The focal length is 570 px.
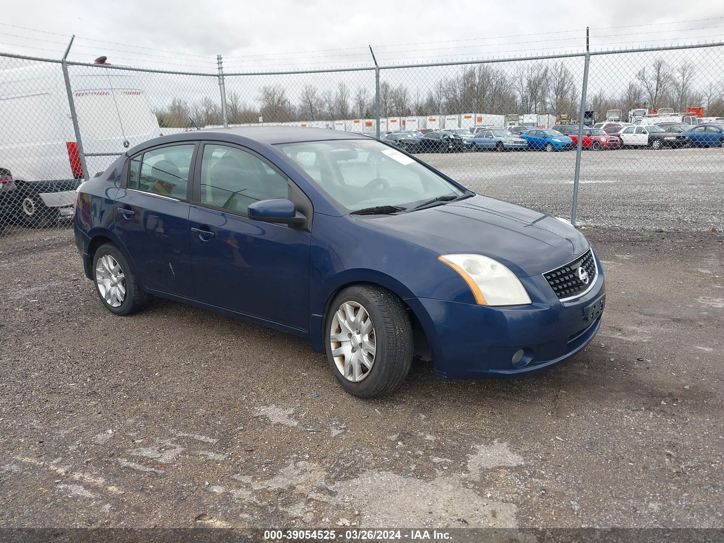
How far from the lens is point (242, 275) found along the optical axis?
13.0ft

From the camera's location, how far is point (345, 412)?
3.40 meters

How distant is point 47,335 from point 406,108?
8383mm

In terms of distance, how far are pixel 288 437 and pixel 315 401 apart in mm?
437

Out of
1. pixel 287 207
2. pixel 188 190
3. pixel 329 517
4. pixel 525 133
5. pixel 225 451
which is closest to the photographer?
pixel 329 517

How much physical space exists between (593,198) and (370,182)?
9.45 m

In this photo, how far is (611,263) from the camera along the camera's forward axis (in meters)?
6.64

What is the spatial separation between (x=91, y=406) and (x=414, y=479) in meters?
2.11

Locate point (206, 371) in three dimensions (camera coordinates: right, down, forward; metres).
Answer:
(-1.09, 0.70, 4.02)

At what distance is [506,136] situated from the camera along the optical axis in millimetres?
13961

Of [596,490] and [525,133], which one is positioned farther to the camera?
[525,133]

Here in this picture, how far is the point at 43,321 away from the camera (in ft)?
17.0

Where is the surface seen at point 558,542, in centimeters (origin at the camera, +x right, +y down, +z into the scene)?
(78, 108, 228)

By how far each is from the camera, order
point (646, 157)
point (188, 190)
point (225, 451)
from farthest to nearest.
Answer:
point (646, 157) > point (188, 190) > point (225, 451)

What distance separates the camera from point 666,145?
82.9ft

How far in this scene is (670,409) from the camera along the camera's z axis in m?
3.28

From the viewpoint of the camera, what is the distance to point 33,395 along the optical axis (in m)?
3.73

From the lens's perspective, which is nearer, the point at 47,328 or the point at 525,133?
the point at 47,328

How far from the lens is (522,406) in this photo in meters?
3.40

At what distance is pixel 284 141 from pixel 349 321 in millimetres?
1464

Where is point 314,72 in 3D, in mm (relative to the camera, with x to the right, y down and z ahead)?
(-733, -3042, 8758)

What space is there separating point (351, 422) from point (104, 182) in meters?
3.22

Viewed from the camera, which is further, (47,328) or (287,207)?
(47,328)
